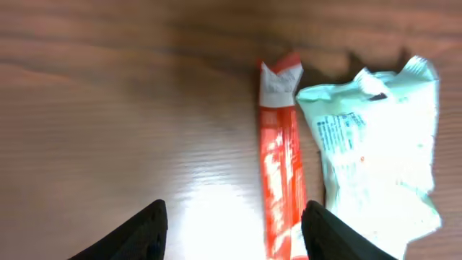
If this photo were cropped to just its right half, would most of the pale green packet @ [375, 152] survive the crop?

yes

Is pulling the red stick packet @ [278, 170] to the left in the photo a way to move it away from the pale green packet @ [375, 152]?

yes

